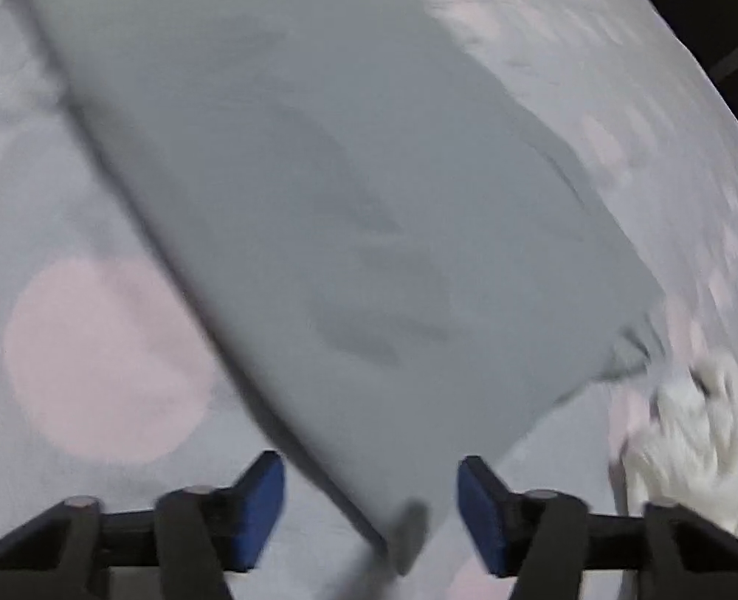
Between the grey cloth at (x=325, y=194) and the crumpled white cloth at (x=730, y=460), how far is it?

around 25.7 centimeters

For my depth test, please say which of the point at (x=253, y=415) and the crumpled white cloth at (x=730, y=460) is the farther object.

the crumpled white cloth at (x=730, y=460)

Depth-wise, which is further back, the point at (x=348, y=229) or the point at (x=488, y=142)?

the point at (x=488, y=142)

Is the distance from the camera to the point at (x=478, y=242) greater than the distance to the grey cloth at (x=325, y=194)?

yep

